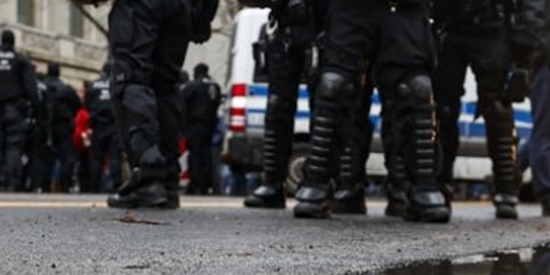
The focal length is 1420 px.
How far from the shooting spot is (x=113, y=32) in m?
7.82

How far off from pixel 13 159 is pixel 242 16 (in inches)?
133

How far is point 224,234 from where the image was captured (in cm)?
607

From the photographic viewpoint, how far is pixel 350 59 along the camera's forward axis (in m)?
7.39

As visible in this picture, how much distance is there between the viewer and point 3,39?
17.5m

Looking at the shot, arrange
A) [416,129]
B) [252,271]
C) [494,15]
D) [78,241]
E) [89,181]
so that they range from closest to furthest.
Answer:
[252,271]
[78,241]
[416,129]
[494,15]
[89,181]

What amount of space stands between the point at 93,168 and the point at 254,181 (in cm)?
231

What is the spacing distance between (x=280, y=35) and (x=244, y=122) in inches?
303

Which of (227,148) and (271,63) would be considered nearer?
(271,63)

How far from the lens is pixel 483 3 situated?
8.21 meters

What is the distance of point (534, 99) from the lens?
1029 centimetres

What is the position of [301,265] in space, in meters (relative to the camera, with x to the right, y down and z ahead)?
(0.09, 0.41, 4.61)

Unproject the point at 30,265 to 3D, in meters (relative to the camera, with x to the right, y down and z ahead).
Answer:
(-0.73, 0.38, 4.27)

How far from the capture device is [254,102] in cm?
1697

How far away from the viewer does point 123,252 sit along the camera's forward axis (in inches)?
193

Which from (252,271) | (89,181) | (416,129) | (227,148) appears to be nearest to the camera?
(252,271)

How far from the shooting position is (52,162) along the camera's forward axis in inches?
817

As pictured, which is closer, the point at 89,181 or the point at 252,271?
the point at 252,271

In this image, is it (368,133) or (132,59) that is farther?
(368,133)

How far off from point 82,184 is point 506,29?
1298cm

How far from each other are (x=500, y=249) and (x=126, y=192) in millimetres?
2775

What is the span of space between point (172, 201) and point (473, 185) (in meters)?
12.3

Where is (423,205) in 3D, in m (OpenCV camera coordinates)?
(0.78, 0.36, 7.54)
